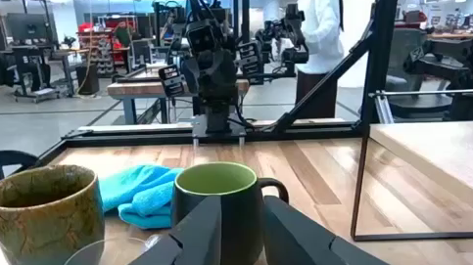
Input: How far forward of the tool tip is the light-blue cloth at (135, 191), along the tool axis?
Options: 210 mm | 140 mm | 315 mm
Output: 315 mm
Input: whats the distance to the green-lined dark mug at (225, 179) from the gripper fingers
Options: 35 mm | 256 mm | 133 mm | 69 mm
Output: 256 mm
Input: The light-blue cloth on the left side of the tool?
Options: Yes | No
Output: Yes
